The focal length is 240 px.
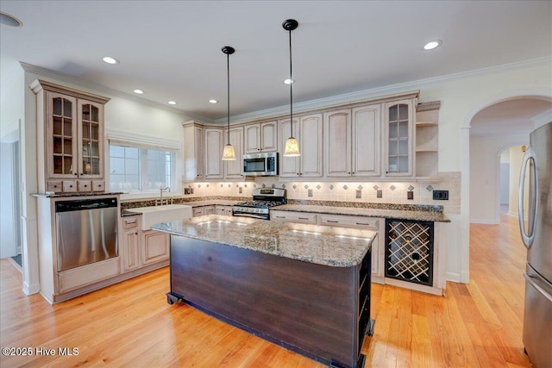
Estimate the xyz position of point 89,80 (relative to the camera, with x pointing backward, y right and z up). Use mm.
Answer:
(-3256, -2561, 1420)

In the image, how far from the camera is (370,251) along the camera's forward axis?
200 centimetres

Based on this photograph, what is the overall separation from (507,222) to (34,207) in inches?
427

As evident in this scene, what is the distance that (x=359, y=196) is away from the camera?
12.3 ft

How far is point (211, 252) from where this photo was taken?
7.48ft

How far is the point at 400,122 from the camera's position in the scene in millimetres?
3199

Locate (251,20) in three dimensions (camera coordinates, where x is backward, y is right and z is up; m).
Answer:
(-2.02, -0.21, 1.39)

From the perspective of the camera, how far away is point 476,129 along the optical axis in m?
6.23

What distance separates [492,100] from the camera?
2953 mm

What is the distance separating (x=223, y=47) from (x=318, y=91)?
1.74m

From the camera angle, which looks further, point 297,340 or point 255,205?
point 255,205

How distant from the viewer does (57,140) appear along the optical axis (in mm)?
2893

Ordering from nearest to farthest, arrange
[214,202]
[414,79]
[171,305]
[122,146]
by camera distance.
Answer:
1. [171,305]
2. [414,79]
3. [122,146]
4. [214,202]

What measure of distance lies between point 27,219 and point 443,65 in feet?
17.5

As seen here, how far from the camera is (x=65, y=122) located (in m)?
2.95

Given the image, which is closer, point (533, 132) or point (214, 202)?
point (533, 132)

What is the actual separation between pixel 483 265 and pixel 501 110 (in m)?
2.97

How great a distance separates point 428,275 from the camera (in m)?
2.86

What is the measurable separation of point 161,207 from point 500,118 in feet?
23.2

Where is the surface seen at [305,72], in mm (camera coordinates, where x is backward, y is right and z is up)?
(-3039, 381, 1425)

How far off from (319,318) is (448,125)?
304 centimetres

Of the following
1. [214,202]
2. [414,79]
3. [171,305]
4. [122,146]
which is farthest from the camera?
[214,202]

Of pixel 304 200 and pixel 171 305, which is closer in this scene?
pixel 171 305
